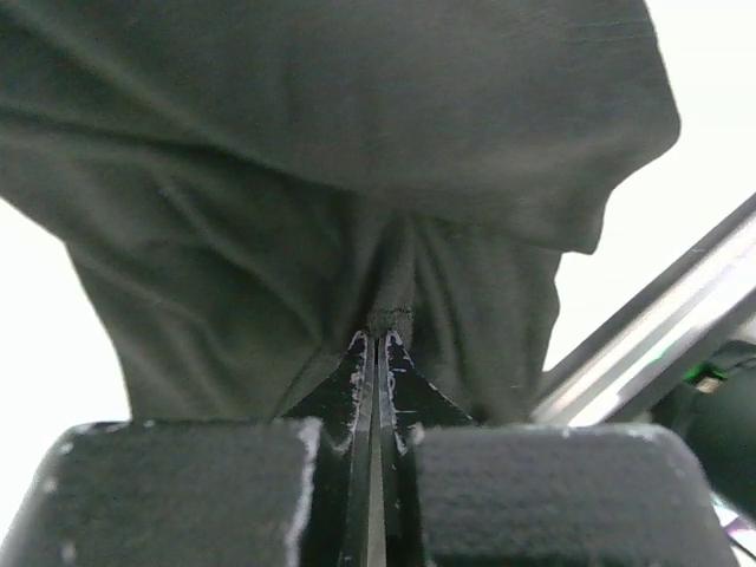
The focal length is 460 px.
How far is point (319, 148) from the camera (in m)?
0.129
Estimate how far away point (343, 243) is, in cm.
14.7
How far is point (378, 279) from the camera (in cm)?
15.1
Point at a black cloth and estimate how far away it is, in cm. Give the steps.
Position in the image: (266, 177)
Opposite edges: (21, 211), (603, 211)
Apparent size = 603 - 21 = 582 px
True size ~ 18.0 cm
Distance = focal length * true size / apparent size = 460 * 18.0 / 582 = 14.2 cm
